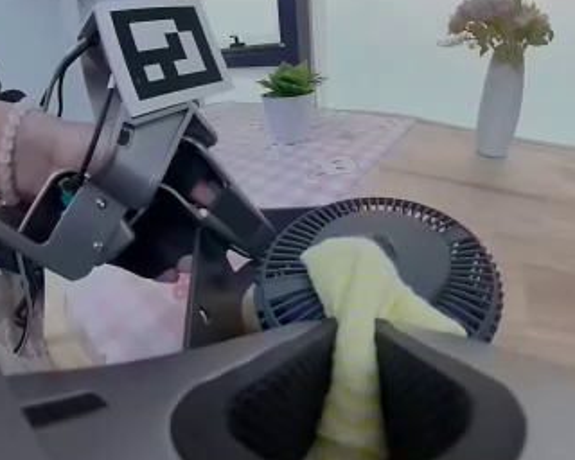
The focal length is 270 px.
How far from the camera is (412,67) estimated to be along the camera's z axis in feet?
2.797

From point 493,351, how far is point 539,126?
1087 mm

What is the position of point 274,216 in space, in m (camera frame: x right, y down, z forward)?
(-0.011, -0.011, 0.220)

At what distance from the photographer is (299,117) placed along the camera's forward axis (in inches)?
19.69

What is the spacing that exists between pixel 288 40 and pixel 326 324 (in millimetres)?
1252

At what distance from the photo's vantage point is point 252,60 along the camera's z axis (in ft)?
3.994

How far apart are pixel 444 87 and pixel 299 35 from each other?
65.0 centimetres

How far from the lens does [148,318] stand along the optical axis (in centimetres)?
24.9

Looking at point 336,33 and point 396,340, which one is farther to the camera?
point 336,33

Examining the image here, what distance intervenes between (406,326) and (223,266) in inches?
6.00

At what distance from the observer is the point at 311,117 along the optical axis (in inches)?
20.53

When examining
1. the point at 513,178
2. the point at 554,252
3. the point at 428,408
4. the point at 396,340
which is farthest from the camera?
the point at 513,178

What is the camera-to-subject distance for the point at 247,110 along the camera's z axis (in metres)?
0.825

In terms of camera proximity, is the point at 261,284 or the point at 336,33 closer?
the point at 261,284

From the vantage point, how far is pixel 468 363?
0.062 metres

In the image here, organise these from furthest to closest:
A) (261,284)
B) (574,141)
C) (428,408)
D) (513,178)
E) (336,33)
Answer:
(336,33)
(574,141)
(513,178)
(261,284)
(428,408)

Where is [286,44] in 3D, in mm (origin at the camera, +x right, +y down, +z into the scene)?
(-39, -805, 1035)

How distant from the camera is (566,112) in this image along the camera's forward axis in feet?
1.826

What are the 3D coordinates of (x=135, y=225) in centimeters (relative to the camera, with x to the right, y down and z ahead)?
(-11.3, -0.1, 20.0)

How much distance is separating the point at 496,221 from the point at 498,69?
0.272 metres

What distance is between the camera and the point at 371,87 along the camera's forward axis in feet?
3.341

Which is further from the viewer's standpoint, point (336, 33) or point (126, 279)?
point (336, 33)

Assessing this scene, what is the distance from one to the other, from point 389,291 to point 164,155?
12.7 cm
